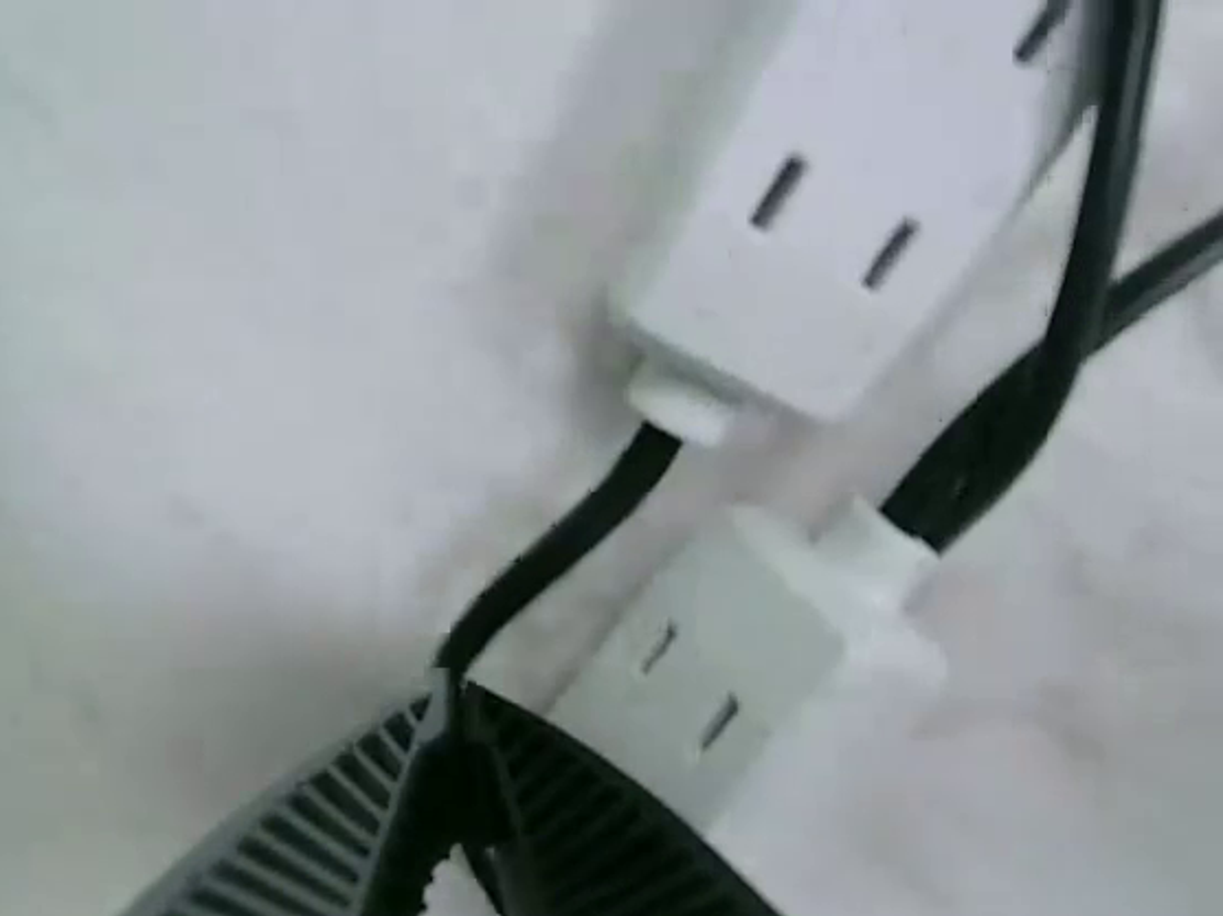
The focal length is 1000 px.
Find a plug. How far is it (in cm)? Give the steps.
Pixel: (874, 137)
Endpoints: (701, 129), (973, 262)
Size in pixels = √((973 − 701)² + (262 − 129)²) = 303 px
Actual size ≈ 2.1 cm
Distance = focal length × actual size ÷ size in pixels = 1000 × 2.1 ÷ 303 = 6.9 cm
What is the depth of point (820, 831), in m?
0.123
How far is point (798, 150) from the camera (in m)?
0.064
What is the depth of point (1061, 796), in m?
0.121
